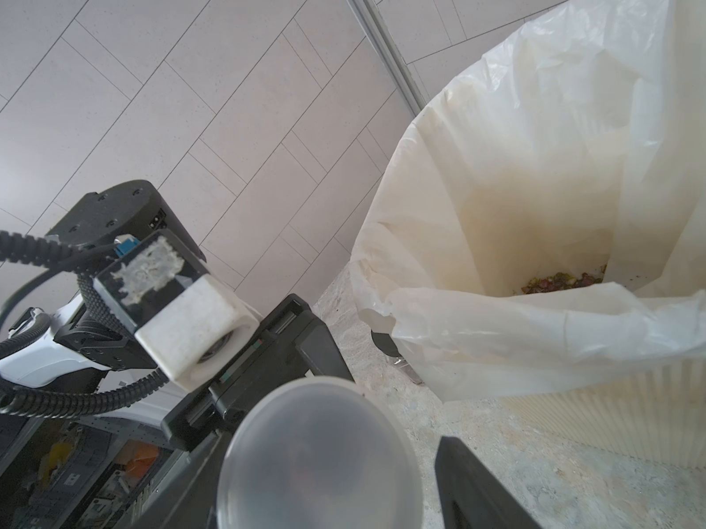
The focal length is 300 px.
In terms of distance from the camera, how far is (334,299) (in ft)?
2.49

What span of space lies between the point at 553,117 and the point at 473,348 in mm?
241

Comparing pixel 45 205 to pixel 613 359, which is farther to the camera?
pixel 45 205

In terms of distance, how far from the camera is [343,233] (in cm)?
84.1

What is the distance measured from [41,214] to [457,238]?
0.76 metres

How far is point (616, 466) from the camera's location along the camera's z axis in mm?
305

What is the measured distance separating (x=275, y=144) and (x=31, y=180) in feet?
1.54

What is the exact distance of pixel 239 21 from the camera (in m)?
0.60

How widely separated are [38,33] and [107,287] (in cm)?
69.4

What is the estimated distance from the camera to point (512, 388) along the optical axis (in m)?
0.17

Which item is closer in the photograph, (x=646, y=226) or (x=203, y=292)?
(x=203, y=292)

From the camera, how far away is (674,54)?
21.7cm

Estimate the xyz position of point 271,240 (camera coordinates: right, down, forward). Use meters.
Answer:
(-0.215, -0.055, 0.758)

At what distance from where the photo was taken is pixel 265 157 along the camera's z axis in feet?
2.29

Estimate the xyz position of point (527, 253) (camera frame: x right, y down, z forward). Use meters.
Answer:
(0.230, -0.012, 0.410)

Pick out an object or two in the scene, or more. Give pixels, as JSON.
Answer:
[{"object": "lid", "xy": [317, 453]}]

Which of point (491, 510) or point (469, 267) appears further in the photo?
point (469, 267)

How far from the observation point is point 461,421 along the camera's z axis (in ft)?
1.35
